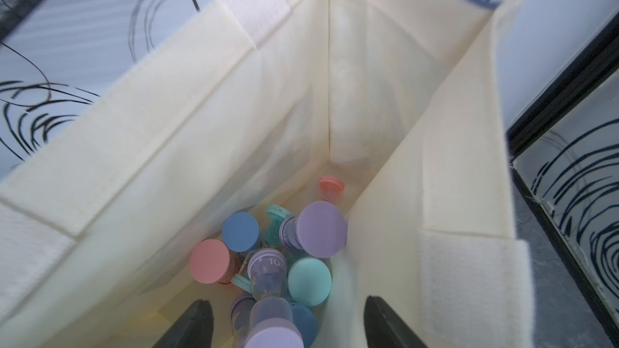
Camera distance of the bag at (233, 134), in cm? Answer in a sentence.
Answer:
The range from the camera to the bag at (233, 134) is 16.0 cm.
What's the left-right, up-down, front-back correction to get the jaws on the lilac hourglass at (274, 343), in cm? Answer in a sentence.
Answer:
In the tool frame, the lilac hourglass at (274, 343) is offset from the fingertips by 1.1 cm left, 8.1 cm down and 3.3 cm forward.
The bag at (233, 134): lateral and vertical shift needed to align the TCP, in cm? Answer in a sentence.
Answer:
The gripper is lined up with the bag at (233, 134) once it moves 4.0 cm left and 4.1 cm up.
